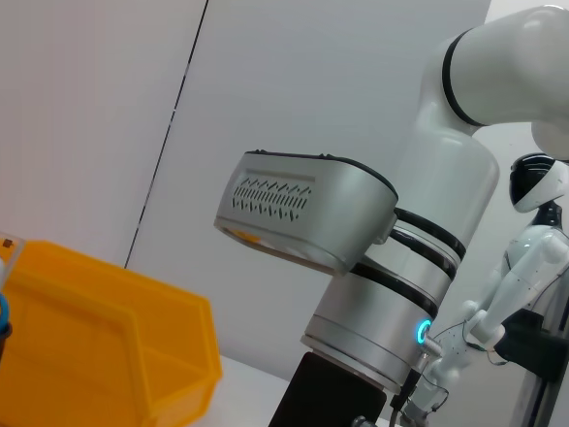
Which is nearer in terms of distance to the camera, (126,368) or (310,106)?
(126,368)

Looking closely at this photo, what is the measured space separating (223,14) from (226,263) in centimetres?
36.7

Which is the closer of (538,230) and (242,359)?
(242,359)

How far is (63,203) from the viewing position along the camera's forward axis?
2.288 feet

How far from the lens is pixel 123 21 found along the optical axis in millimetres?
697

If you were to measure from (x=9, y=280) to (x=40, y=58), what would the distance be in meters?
0.25

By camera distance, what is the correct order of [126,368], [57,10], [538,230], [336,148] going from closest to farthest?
[126,368] → [57,10] → [336,148] → [538,230]

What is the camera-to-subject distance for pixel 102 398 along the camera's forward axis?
1.377 feet

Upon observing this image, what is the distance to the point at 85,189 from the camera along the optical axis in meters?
0.73

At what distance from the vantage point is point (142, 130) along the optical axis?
2.683ft

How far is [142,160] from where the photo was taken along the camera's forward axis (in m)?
0.84

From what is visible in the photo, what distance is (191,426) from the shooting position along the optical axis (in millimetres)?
558

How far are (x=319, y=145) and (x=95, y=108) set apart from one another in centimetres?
31.0

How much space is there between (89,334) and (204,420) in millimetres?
206

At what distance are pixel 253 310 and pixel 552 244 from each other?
1.23 metres

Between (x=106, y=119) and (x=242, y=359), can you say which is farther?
(x=242, y=359)

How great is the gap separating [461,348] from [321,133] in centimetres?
122.8

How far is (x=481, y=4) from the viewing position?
813 mm

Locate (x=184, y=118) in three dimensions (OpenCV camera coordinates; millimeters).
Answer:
(-149, -141, 884)

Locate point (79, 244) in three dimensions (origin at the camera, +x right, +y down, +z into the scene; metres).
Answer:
(-0.262, 0.039, 0.759)

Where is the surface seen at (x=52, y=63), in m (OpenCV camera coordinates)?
(-0.234, -0.152, 0.604)

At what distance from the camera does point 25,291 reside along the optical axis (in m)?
0.44

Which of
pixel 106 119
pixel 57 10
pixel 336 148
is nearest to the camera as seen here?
pixel 57 10
